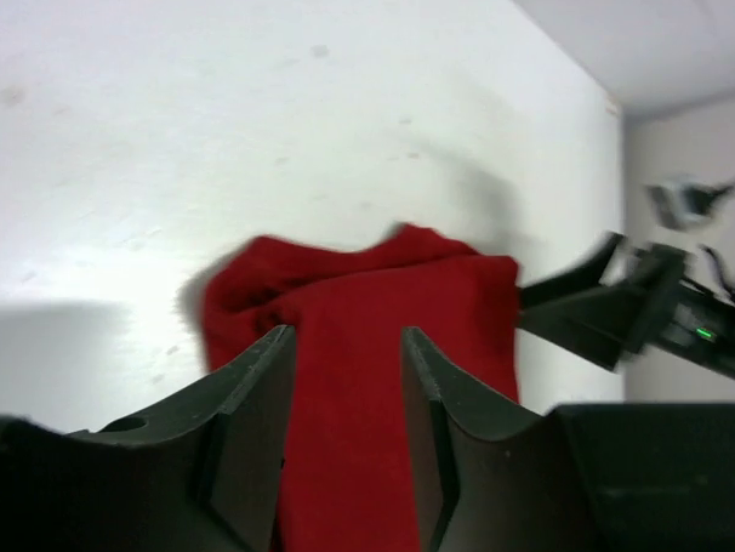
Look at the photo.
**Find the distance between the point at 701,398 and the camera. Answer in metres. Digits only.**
0.715

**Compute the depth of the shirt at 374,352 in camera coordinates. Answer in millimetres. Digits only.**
308

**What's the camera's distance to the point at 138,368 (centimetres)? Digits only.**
21.7

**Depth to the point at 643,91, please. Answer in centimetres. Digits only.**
69.2

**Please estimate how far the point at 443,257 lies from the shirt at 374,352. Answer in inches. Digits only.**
4.4

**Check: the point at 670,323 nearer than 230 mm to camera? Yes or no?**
No

